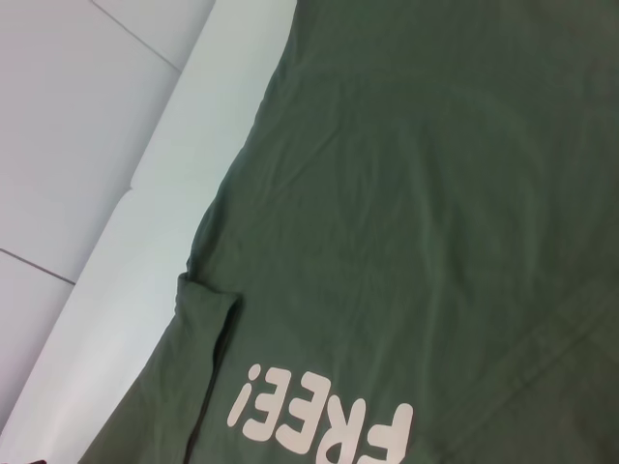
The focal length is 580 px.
[request] The surface at (122, 137) closer than 220 centimeters to the lens?
A. No
B. Yes
[reply] B
[request] Tell me which of the surface at (518, 219) and the surface at (236, 202) is more distant from the lens.
A. the surface at (518, 219)
B. the surface at (236, 202)
[reply] B
[request] Does the surface at (319, 101) or the surface at (94, 69) sit farther from the camera?
A. the surface at (94, 69)
B. the surface at (319, 101)
[reply] A
[request] How far from the camera would you say the surface at (100, 43) is?
A. 90.0 centimeters
B. 49.4 centimeters
[reply] A
[request] Estimate how far from the lens the surface at (46, 72) is.
A. 84.6 centimeters
B. 54.9 centimeters
[reply] A
[request] how far is it the surface at (100, 43) to the surface at (236, 202)
A. 71.5 centimeters
B. 28.7 centimeters
C. 45.3 centimeters
D. 18.2 centimeters
[reply] C
[request] Report the point-to-point distance between the surface at (46, 72) and the surface at (94, 69).
A. 7.0 centimeters
B. 27.9 centimeters
C. 17.6 centimeters
D. 11.1 centimeters
[reply] A
